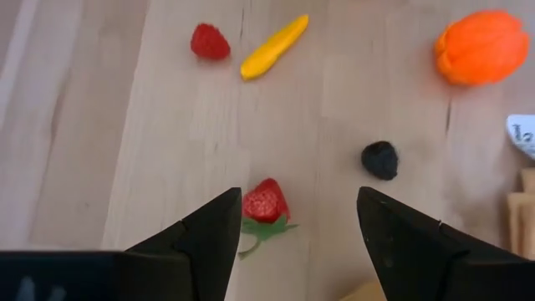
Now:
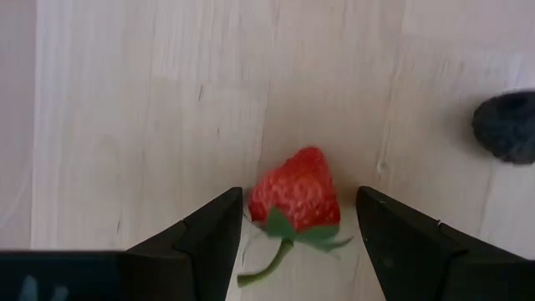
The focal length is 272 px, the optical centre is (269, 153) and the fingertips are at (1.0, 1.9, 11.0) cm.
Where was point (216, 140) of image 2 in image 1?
[223, 175]
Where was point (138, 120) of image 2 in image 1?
[180, 164]
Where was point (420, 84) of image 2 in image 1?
[333, 141]
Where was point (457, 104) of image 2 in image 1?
[353, 150]
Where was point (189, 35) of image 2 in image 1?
[210, 117]
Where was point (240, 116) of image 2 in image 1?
[236, 160]
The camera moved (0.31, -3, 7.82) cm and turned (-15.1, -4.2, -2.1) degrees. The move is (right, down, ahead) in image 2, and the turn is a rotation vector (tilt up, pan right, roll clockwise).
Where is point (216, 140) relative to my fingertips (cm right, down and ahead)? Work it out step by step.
Match in image 1: (223, 175)
Lens distortion: small
Without the rotation = (223, 175) rotated by (15.1, 4.2, 2.1) degrees = (243, 101)
Shift in y = 101 − 140 = -39 px
Pixels from centre = 101 − 153 = -52 px
Depth = (focal length × move down − pixels from centre × move ahead) ÷ shift = (272 × (-3) − (-52) × 7.82) ÷ (-39) = (-816 − (-406.64)) ÷ (-39) = -409.36 ÷ (-39) = 10.5 cm
Right of the camera = (x − centre x) × depth ÷ focal length = (216 − 269) × 10.5 ÷ 272 = -2.0 cm
Down from the camera = (y − centre y) × depth ÷ focal length = (140 − 153) × 10.5 ÷ 272 = -0.5 cm
Offset = (right, down, depth) − fingertips = (-2.0, -0.5, 10.5) − (1.0, 1.9, 11.0) = (-3.0, -2.4, -0.5) cm
Between the fingers? no
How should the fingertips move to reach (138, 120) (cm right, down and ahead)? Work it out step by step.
Match in image 1: (180, 164)
Lens distortion: small
Without the rotation = (180, 164) rotated by (15.1, 4.2, 2.1) degrees = (201, 89)
Shift in x = 201 − 138 = 63 px
Pixels from centre = 201 − 269 = -68 px
Depth = (focal length × move right − pixels from centre × move ahead) ÷ shift = (272 × 0.31 − (-68) × 7.82) ÷ 63 = (84.32 − (-531.76)) ÷ 63 = 616.08 ÷ 63 = 9.8 cm
Right of the camera = (x − centre x) × depth ÷ focal length = (138 − 269) × 9.8 ÷ 272 = -4.7 cm
Down from the camera = (y − centre y) × depth ÷ focal length = (120 − 153) × 9.8 ÷ 272 = -1.2 cm
Offset = (right, down, depth) − fingertips = (-4.7, -1.2, 9.8) − (1.0, 1.9, 11.0) = (-5.7, -3.1, -1.2) cm
Between the fingers? no
